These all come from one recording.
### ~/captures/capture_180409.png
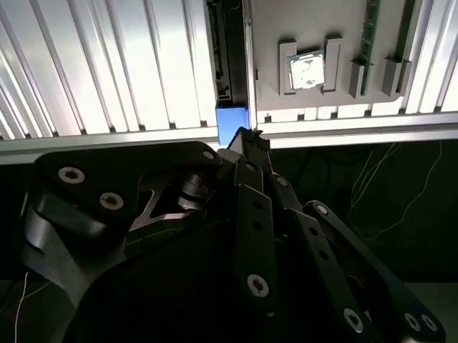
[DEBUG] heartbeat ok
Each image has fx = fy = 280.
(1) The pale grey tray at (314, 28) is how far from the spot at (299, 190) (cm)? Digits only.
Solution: 113.9
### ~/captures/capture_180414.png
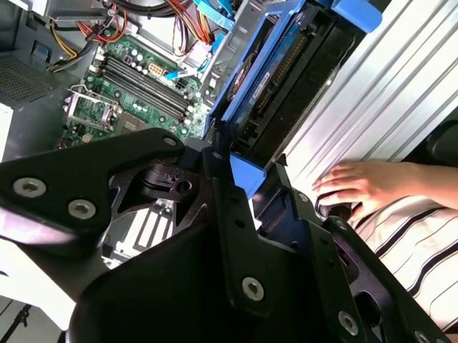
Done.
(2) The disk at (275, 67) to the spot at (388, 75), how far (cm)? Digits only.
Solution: 39.0
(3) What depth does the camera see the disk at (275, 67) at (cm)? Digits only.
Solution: 12.1
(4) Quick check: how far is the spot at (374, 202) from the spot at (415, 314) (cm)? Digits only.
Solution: 42.0
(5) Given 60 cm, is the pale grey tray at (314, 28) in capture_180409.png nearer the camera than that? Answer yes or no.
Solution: yes
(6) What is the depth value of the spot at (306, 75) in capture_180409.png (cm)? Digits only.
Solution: 29.7
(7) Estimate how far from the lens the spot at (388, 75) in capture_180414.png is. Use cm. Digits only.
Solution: 42.5
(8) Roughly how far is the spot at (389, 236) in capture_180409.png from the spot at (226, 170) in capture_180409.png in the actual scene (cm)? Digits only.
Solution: 166.5
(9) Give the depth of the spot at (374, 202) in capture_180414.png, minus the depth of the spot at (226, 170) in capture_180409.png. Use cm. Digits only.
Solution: 34.4
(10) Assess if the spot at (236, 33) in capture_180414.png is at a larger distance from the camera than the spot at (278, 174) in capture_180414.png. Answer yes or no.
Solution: yes
